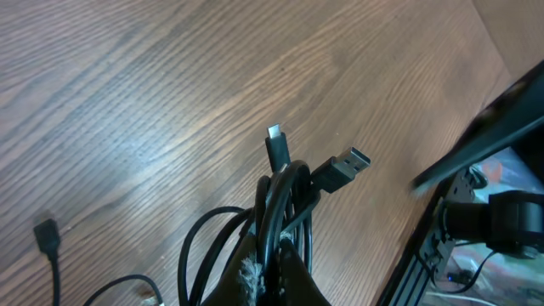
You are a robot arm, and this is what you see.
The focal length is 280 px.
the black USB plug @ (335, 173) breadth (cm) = 1.4
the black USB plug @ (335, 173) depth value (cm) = 12.7
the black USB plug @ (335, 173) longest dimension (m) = 0.027
